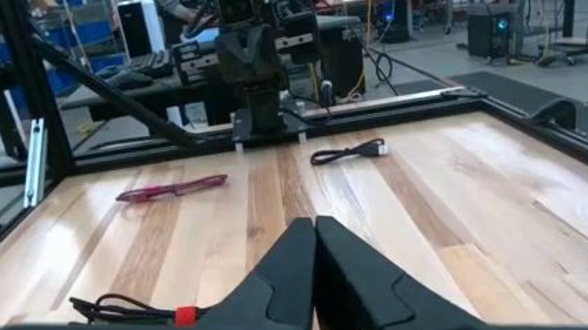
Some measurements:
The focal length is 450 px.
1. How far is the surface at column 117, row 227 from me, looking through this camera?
56.0 centimetres
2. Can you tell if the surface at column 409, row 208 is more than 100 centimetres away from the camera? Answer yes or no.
no
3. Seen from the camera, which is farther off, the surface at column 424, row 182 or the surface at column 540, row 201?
the surface at column 424, row 182
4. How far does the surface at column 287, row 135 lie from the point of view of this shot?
75.4 centimetres
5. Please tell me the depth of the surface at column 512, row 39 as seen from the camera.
447.1 centimetres
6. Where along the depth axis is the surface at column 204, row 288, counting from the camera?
41.7 centimetres
